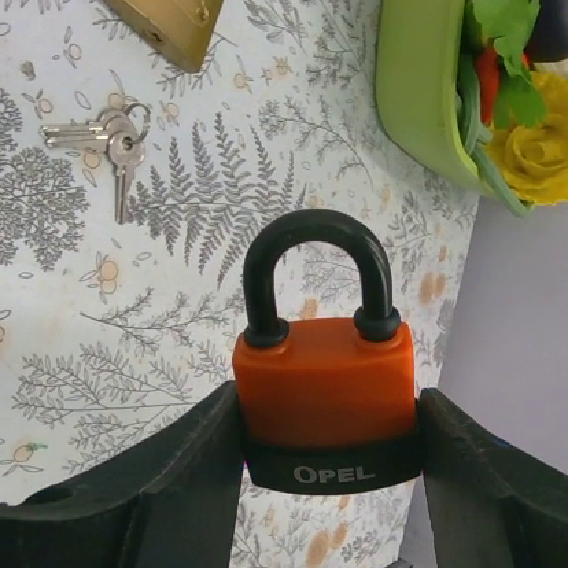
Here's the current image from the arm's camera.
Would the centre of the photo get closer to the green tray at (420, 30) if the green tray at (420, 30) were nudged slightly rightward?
no
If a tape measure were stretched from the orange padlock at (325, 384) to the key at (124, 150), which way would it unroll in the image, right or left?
left
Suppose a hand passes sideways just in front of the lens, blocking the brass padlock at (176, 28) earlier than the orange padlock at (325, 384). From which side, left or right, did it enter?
left
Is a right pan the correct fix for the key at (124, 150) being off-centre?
no
